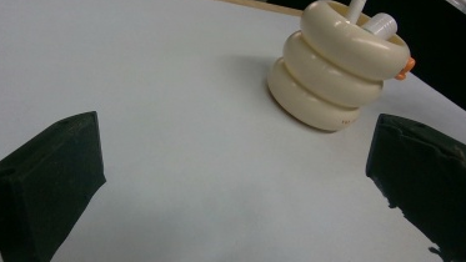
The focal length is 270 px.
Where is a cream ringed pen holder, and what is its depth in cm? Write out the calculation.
Pixel: (335, 66)
Edge pixels: (306, 122), (364, 29)
Apparent size = √((364 − 306)² + (122 − 29)²) = 110 px
True size ≈ 9.3 cm
Distance from the camera = focal length × true size ÷ apparent size = 270 × 9.3 ÷ 110 = 22.8 cm
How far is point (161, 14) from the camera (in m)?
0.339
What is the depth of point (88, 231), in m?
0.130
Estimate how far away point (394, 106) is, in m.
0.396
